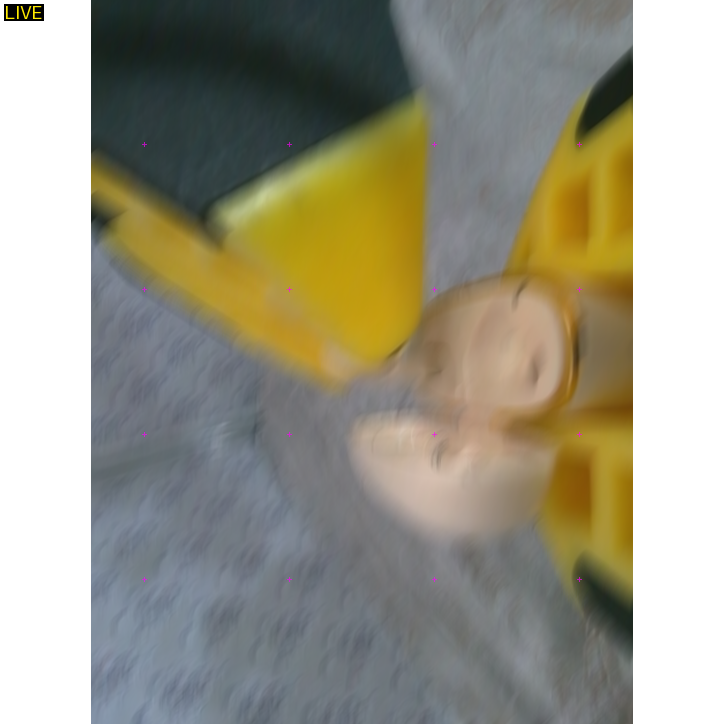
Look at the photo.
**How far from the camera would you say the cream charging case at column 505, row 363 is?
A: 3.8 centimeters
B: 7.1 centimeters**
B

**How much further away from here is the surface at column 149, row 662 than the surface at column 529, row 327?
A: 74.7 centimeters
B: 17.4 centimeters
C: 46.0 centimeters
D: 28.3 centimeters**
C

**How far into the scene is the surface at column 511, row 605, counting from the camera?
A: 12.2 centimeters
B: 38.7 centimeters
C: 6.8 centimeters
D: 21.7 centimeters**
B

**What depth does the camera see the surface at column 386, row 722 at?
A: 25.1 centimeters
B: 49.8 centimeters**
B

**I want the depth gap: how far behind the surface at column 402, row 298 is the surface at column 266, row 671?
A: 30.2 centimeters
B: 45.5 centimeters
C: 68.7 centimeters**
B

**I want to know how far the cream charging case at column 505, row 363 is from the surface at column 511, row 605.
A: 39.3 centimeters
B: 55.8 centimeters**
A

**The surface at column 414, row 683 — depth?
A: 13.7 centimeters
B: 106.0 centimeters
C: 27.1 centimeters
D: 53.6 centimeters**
D

